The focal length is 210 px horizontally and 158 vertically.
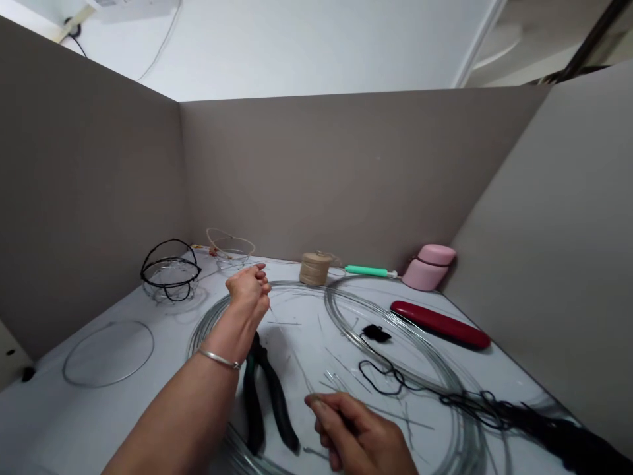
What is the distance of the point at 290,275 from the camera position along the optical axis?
656 mm

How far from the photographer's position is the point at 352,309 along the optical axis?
567mm

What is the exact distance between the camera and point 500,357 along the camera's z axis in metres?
0.552

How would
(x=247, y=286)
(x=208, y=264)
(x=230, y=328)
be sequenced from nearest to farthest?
1. (x=230, y=328)
2. (x=247, y=286)
3. (x=208, y=264)

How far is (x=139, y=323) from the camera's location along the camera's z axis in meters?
0.337

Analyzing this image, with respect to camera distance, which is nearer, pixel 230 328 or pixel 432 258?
pixel 230 328

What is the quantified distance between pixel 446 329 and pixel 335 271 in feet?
0.947

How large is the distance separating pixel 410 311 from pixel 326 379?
0.981ft

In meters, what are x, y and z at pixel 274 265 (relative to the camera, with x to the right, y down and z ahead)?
(-0.143, 0.124, 0.697)

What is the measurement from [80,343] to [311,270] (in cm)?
53.9

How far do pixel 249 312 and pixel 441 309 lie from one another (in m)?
0.548

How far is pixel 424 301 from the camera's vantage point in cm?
68.4

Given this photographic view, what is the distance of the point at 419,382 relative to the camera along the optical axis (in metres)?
0.409

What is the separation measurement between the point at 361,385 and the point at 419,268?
449 millimetres

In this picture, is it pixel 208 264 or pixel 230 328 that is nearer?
pixel 230 328

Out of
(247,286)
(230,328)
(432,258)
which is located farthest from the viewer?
(432,258)

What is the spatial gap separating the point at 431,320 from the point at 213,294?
1.613 ft

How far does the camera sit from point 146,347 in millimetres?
305

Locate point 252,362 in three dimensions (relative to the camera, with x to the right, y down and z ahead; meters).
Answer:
(-0.105, 0.273, 0.336)

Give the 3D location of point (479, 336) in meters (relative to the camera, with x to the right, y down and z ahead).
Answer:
(0.287, 0.252, 0.543)

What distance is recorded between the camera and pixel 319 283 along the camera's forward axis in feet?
2.060

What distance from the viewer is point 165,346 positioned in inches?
12.61
